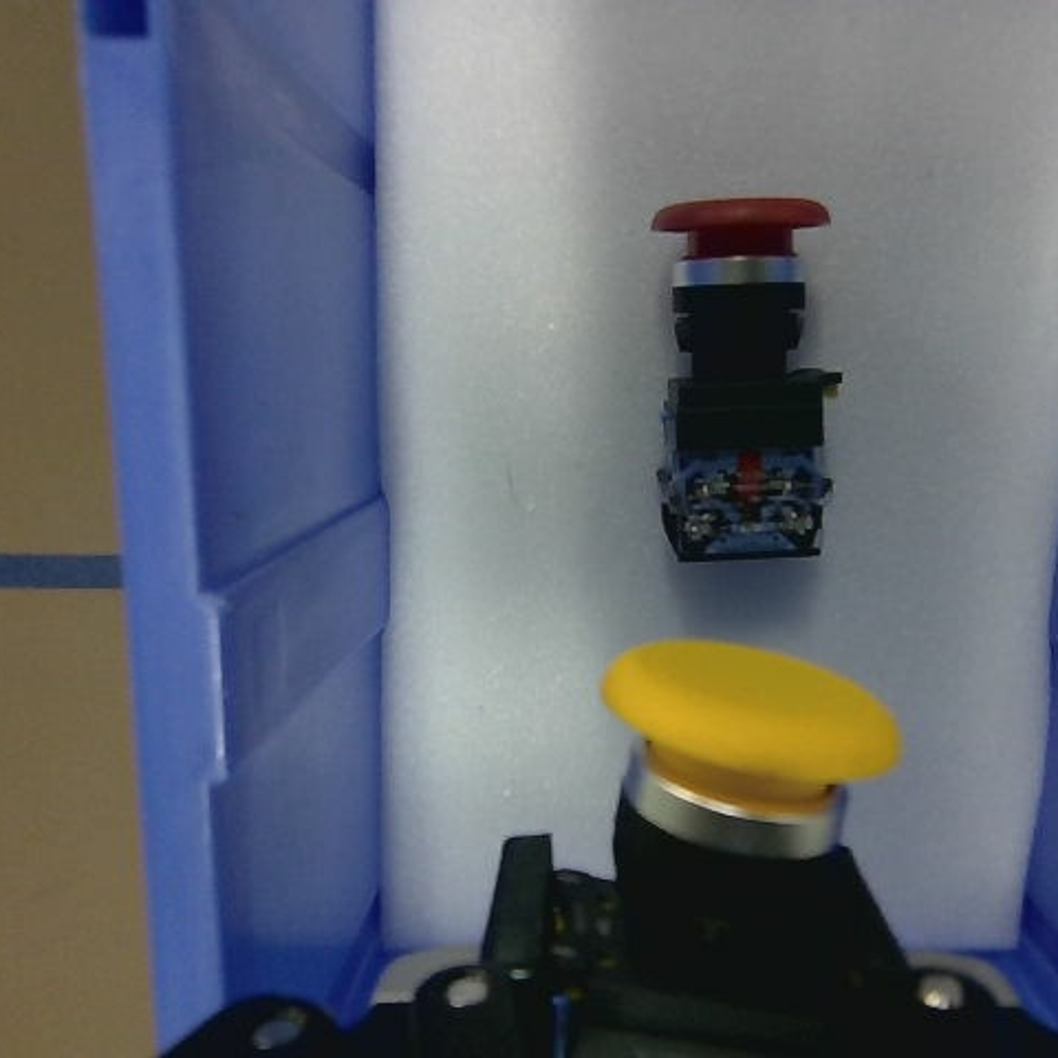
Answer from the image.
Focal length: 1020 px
Next: overall length of the yellow button at (761,726). (in cm) Roughly is fine. Leave out the unit. 4
